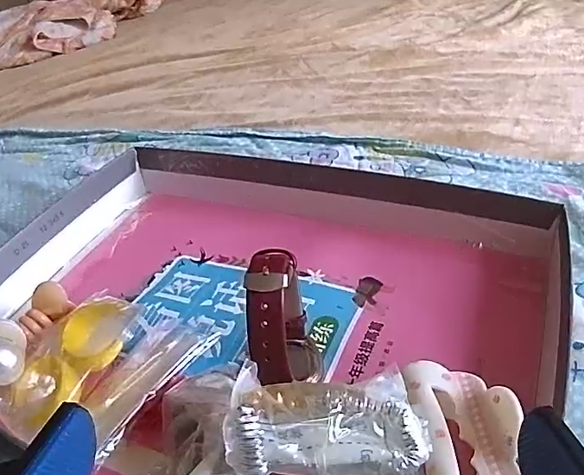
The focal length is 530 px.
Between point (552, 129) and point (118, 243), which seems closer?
point (118, 243)

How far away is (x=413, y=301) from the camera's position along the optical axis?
27.0 centimetres

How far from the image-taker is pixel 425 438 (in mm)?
163

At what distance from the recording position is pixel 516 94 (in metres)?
0.500

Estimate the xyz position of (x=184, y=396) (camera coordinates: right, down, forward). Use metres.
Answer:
(-0.043, 0.063, 0.201)

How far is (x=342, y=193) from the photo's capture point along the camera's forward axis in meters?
0.328

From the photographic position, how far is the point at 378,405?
0.166 meters

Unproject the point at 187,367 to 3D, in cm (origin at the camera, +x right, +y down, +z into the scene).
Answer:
(-5.0, 6.2, 24.6)

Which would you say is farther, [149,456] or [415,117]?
[415,117]

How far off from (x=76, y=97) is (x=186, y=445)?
0.569 meters

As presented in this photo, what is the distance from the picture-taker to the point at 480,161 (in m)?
0.381

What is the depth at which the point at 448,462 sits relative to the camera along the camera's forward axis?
0.161 m

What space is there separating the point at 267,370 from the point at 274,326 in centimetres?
1.6

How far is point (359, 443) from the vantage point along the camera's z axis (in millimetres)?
159

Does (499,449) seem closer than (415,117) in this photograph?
Yes

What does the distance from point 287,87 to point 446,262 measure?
32.5cm

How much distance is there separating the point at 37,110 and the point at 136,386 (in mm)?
533
